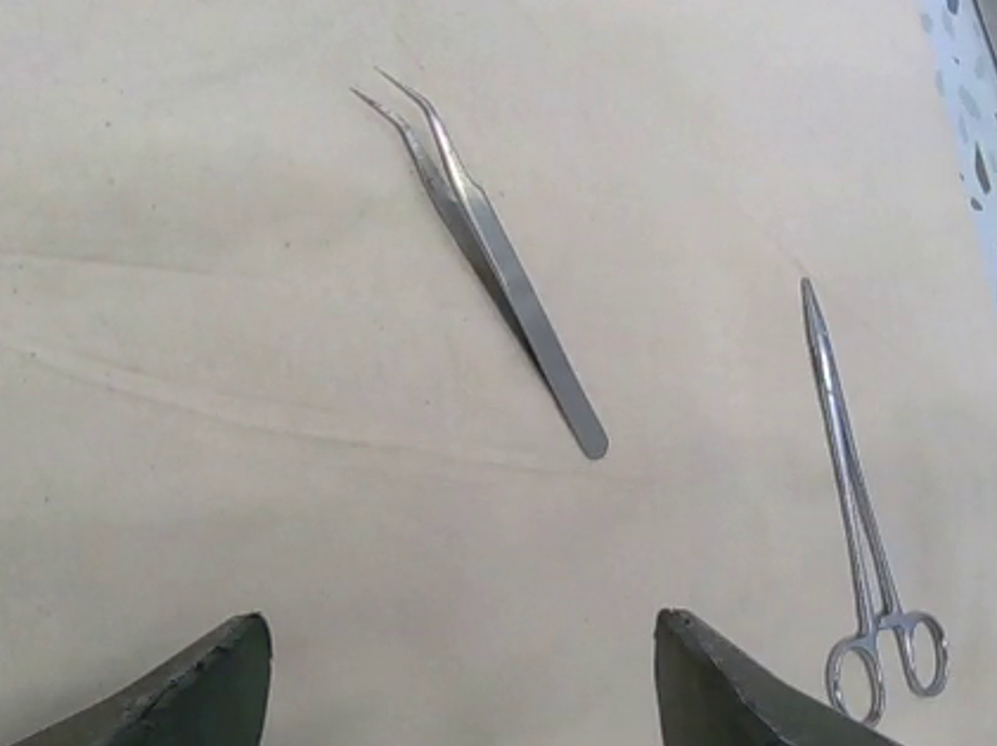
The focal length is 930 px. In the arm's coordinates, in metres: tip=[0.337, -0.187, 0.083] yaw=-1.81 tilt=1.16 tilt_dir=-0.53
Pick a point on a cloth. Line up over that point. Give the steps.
Cloth: pixel (129, 349)
Going straight down, the gripper lands at: (299, 643)
Error right in the picture ~ -0.042 m
Error up in the picture ~ 0.060 m
Picture right, in the arm's axes = (cos(yaw), sin(yaw)) = (cos(-1.81), sin(-1.81)) = (-0.237, -0.972)
Picture up, in the arm's axes = (-sin(yaw), cos(yaw)) = (0.972, -0.237)
Move = error right * picture right + error up * picture up = -0.042 * (-0.237, -0.972) + 0.060 * (0.972, -0.237) = (0.068, 0.027) m
Goal = tip + move = (0.337, -0.187) + (0.068, 0.027) = (0.405, -0.160) m
Length of the move = sqrt(0.068**2 + 0.027**2) = 0.073 m
Lined up before moving (within 0.02 m)? 0.073 >= 0.02, so no
